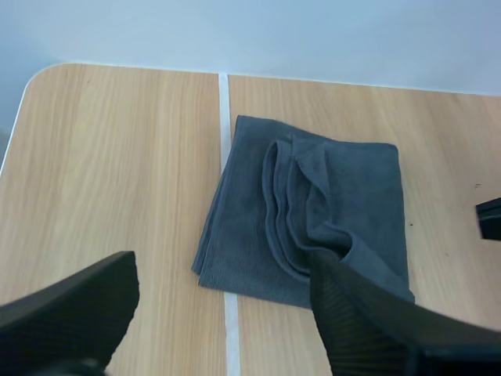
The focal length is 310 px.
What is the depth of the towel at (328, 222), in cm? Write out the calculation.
Real size ≈ 21.1 cm
Edge pixels: (213, 198), (405, 238)
Size in pixels = √((405 − 213)² + (238 − 198)²) = 196 px
Depth = focal length × real size ÷ size in pixels = 310 × 21.1 ÷ 196 = 33.4 cm
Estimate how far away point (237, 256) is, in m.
0.291
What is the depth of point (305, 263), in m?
0.294
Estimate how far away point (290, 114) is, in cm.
37.4
